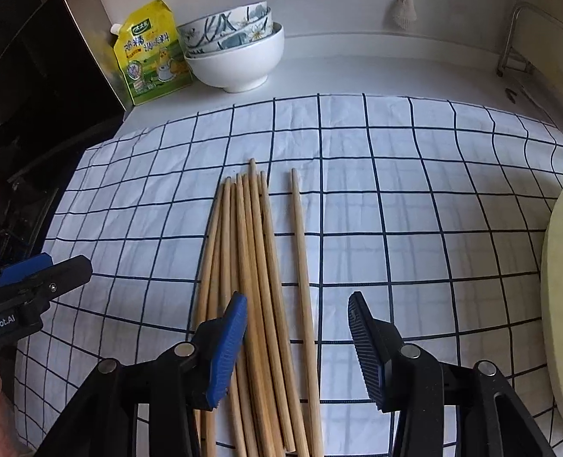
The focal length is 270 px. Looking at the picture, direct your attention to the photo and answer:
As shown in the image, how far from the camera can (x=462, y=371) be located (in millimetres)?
62

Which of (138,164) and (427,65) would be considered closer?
(138,164)

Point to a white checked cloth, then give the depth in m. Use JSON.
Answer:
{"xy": [403, 224], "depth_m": 0.189}

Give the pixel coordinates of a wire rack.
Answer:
(555, 57)

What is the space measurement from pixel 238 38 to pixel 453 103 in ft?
0.810

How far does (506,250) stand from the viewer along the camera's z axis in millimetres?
158

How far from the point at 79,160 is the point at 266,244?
16.13 inches

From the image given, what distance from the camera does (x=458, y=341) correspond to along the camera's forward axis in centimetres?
13.7

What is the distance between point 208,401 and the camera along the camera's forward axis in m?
0.063

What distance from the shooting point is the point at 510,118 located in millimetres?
195

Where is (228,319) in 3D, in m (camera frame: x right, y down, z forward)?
(-0.021, 0.035, 0.098)

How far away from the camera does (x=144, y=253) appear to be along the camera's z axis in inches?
8.69

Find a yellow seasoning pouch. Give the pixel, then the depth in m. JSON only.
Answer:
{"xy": [148, 53], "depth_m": 0.339}

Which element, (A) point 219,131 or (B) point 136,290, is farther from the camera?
(A) point 219,131

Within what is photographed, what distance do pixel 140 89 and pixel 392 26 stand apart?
0.436m

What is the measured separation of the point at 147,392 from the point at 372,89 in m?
0.362

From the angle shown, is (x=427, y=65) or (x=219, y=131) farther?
(x=427, y=65)

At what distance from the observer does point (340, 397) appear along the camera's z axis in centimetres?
13.8

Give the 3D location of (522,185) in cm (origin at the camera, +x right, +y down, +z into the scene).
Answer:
(24.0, -4.8, 18.3)

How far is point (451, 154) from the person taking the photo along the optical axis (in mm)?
215
